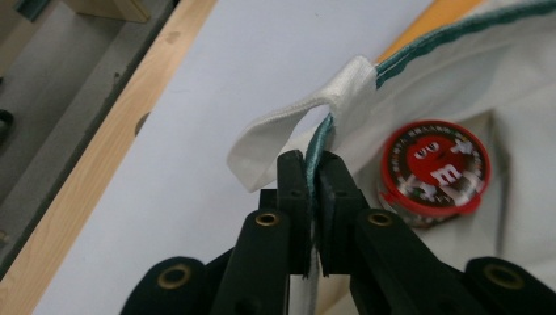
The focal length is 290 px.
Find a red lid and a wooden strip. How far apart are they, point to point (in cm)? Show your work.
Red lid: at (434, 158), depth ≈ 18.4 cm
Wooden strip: at (24, 285), depth ≈ 34.0 cm
Gap in the image plane ≈ 43.5 cm
Depth gap = 34.0 - 18.4 = 15.6 cm
Total distance = √(gap in the image plane² + depth gap²) = √(43.5² + 15.6²) = 46.2 cm
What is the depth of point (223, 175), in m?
0.305
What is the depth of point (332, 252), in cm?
8.1
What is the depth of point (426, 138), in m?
0.191
